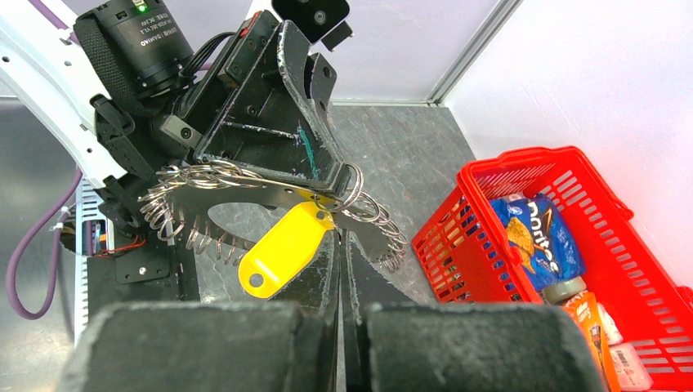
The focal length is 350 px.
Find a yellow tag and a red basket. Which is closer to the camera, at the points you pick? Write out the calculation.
Yellow tag: pixel (282, 252), depth ≈ 14.1 cm
Red basket: pixel (467, 259), depth ≈ 56.2 cm
Comparison: 14.1 < 56.2
Closer: yellow tag
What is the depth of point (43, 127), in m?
0.569
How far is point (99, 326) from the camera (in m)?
0.033
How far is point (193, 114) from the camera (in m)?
0.193
